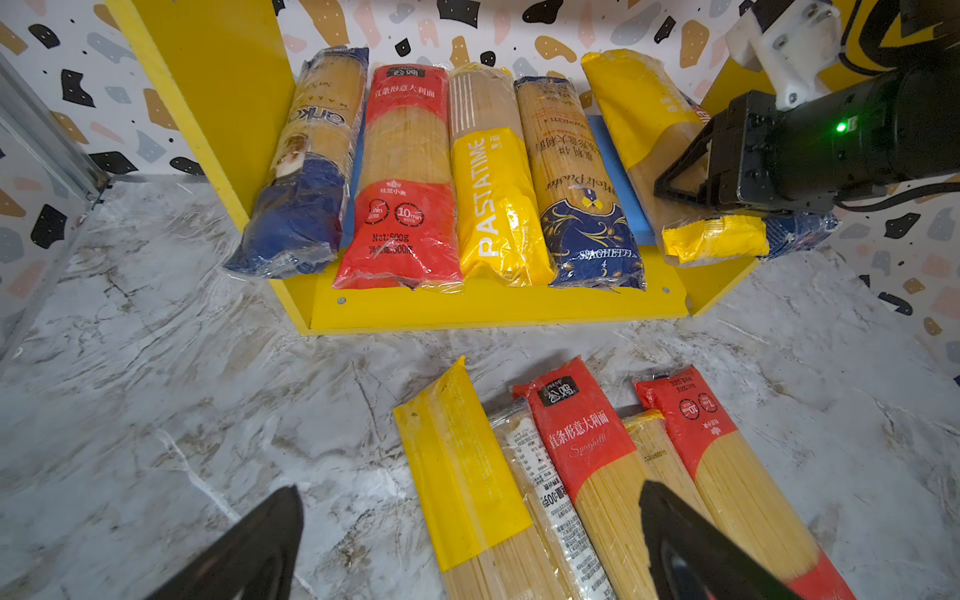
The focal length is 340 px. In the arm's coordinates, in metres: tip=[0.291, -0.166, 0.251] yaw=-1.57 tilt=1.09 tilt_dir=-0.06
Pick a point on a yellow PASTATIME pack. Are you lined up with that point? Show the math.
Yellow PASTATIME pack: pixel (648, 118)
Where the gripper would land if lowered straight down: (437, 552)
Gap right in the picture ~ 0.176 m
Gap up in the picture ~ 0.315 m
Picture right, in the arm's axes = (cos(yaw), sin(yaw)) = (cos(-1.57), sin(-1.57)) = (0.001, -1.000)
Picture up, in the arm's axes = (-sin(yaw), cos(yaw)) = (1.000, 0.001)
Move = gap right * picture right + gap up * picture up = 0.176 * (0.001, -1.000) + 0.315 * (1.000, 0.001) = (0.315, -0.176) m
Target = tip + move = (0.291, -0.166) + (0.315, -0.176) = (0.606, -0.342) m
Distance to move = sqrt(0.315**2 + (-0.176)**2) = 0.361 m
Lined up (within 0.02 m)? 0.361 >= 0.02, so no
